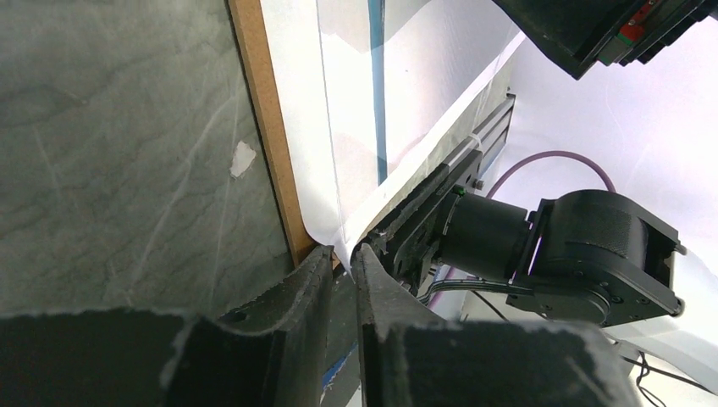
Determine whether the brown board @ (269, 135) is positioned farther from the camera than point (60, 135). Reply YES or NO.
YES

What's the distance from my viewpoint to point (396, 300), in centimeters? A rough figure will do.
It's about 9 cm away.

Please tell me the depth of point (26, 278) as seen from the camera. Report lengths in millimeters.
Close to 66 mm.

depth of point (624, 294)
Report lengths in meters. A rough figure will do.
Approximately 0.21 m.

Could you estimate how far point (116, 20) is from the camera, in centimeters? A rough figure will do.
The camera is 7 cm from point (116, 20).

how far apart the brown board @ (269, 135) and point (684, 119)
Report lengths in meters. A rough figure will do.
Roughly 0.51 m.

